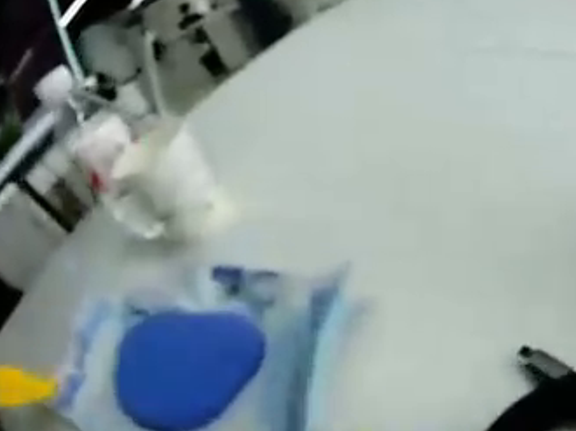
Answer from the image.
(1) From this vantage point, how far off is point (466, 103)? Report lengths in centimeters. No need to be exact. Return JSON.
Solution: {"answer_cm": 27}
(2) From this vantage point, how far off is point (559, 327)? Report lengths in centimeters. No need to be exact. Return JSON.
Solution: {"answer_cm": 12}
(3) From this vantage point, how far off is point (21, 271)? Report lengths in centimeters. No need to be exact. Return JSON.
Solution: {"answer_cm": 142}
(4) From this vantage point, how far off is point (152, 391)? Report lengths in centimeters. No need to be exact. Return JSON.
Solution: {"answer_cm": 17}
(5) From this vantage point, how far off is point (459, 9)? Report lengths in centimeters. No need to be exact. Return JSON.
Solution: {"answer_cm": 50}
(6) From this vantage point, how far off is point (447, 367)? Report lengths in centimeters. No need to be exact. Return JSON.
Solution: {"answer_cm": 13}
